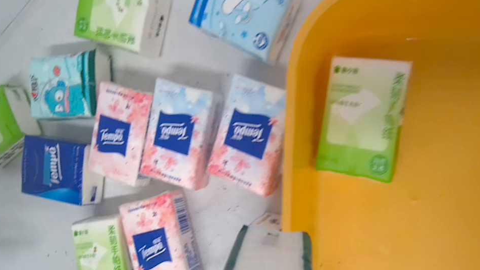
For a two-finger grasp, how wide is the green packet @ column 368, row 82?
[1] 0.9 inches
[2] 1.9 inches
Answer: 2
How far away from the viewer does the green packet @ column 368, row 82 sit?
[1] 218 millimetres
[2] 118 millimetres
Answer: 1
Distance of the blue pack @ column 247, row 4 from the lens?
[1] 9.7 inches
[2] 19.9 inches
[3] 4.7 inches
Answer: 1
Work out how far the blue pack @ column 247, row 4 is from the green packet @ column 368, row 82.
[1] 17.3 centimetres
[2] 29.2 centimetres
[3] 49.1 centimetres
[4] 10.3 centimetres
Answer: 4
